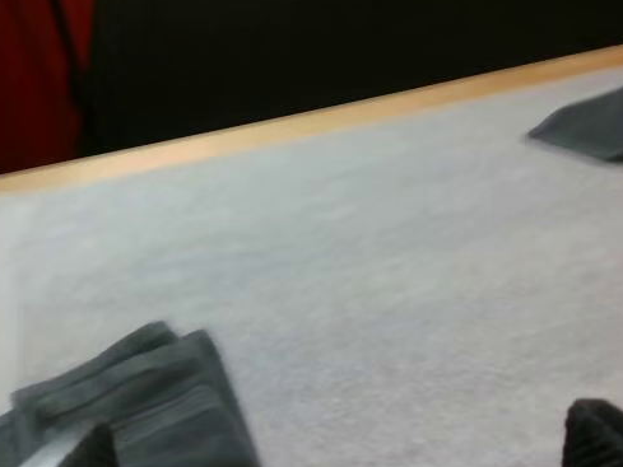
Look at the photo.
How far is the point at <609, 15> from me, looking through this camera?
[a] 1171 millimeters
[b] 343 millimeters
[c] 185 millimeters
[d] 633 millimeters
[a] 1171 millimeters

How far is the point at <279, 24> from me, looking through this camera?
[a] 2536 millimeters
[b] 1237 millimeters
[b] 1237 millimeters

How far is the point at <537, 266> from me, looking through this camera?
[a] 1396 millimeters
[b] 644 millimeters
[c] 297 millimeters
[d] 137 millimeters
[b] 644 millimeters

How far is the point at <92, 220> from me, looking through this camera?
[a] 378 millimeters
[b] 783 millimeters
[b] 783 millimeters

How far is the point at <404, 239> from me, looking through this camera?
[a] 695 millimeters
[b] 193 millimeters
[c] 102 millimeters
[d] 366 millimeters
[a] 695 millimeters

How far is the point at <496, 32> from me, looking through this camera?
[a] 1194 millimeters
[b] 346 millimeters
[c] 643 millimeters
[a] 1194 millimeters

